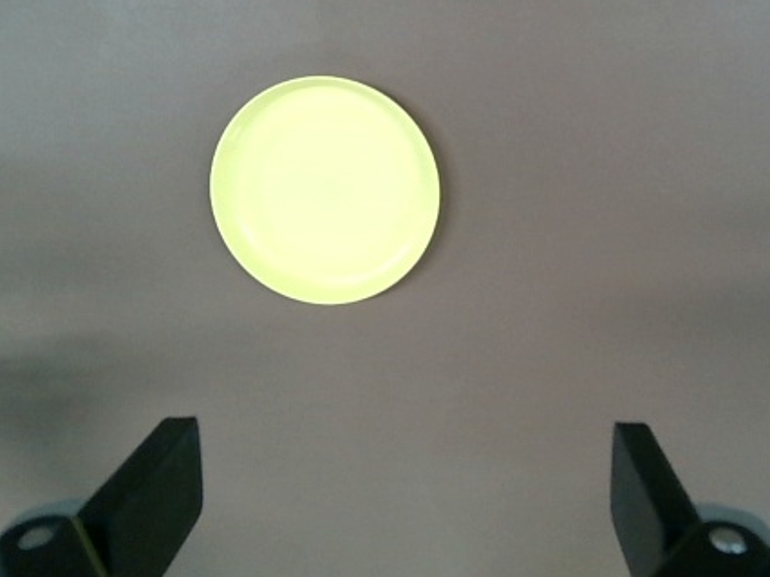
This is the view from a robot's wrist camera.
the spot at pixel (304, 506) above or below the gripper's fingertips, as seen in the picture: below
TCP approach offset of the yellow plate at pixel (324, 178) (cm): 40.5
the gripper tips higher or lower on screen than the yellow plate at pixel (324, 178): lower
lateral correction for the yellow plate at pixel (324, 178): left
